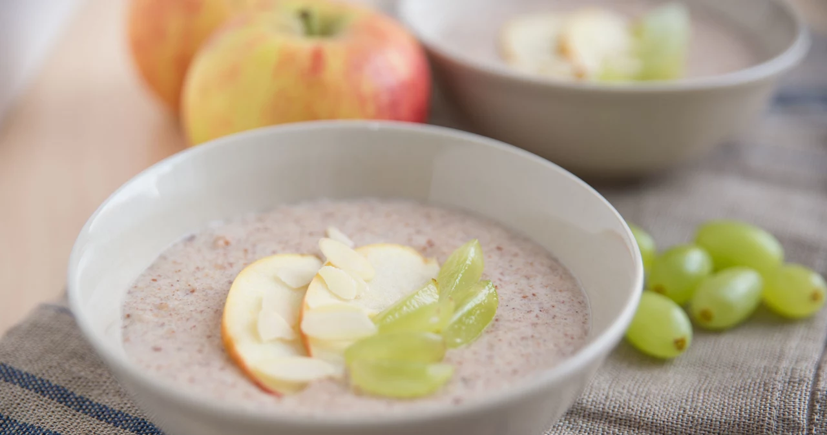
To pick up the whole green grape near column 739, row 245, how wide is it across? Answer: 14 mm
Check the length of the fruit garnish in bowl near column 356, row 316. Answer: 66 mm
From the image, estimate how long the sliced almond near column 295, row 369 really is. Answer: 19 mm
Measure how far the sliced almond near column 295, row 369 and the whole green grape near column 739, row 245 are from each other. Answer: 165 mm
